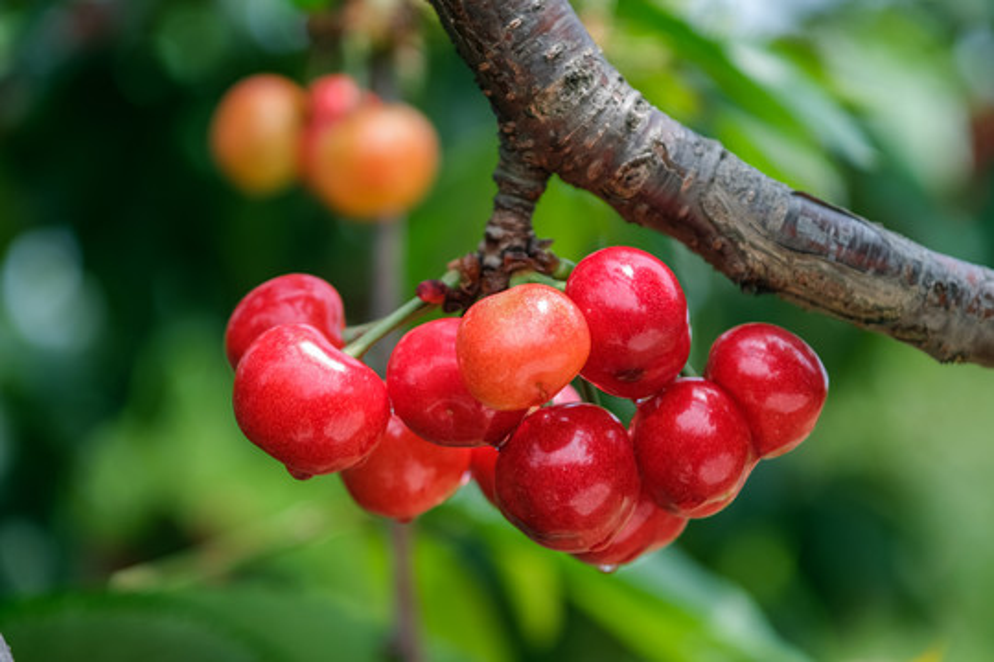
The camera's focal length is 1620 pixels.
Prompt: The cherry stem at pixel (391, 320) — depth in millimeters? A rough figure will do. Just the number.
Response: 247

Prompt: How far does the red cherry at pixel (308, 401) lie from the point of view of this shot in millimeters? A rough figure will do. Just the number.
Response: 237

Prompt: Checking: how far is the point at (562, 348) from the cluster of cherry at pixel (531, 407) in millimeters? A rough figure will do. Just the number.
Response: 15

